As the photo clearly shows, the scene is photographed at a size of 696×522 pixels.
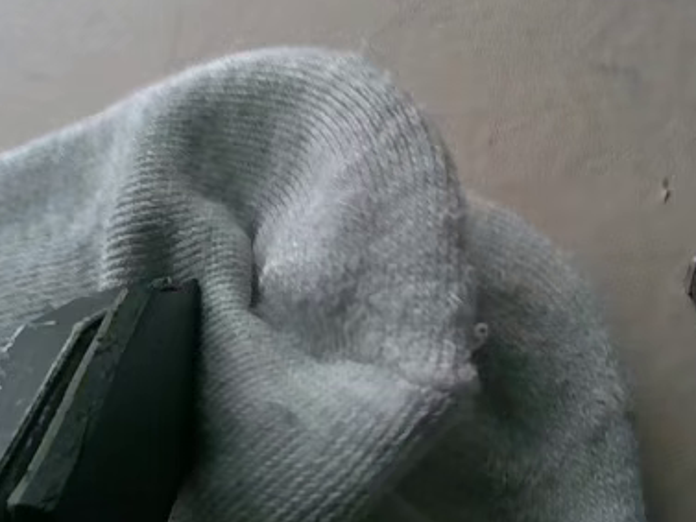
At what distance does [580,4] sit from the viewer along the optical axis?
0.130m

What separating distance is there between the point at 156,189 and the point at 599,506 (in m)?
0.068

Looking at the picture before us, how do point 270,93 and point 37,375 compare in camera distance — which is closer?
point 37,375

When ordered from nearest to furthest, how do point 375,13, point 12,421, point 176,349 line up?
point 12,421, point 176,349, point 375,13

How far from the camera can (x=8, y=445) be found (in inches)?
2.44

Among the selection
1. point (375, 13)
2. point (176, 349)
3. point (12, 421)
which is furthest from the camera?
point (375, 13)

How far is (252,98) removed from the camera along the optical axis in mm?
100

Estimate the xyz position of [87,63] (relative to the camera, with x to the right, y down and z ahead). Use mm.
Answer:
(-57, -44, 162)

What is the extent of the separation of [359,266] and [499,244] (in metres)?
0.027

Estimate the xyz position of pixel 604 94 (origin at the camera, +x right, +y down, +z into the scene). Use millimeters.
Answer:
(43, -28, 121)

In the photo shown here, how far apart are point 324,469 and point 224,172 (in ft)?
0.150

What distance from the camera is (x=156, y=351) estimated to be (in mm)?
79

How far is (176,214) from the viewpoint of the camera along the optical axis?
9.8 cm

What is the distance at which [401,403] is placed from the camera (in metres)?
0.073

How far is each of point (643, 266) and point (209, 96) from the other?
2.63 inches

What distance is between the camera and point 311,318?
0.085 meters

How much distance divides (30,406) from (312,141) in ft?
0.156

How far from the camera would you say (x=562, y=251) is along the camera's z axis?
10.8 centimetres

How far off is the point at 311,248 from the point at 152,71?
0.082m

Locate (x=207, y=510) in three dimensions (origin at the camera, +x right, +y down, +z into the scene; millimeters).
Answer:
(-15, 27, 80)

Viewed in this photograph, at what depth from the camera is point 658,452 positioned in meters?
0.094

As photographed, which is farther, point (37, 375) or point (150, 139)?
point (150, 139)
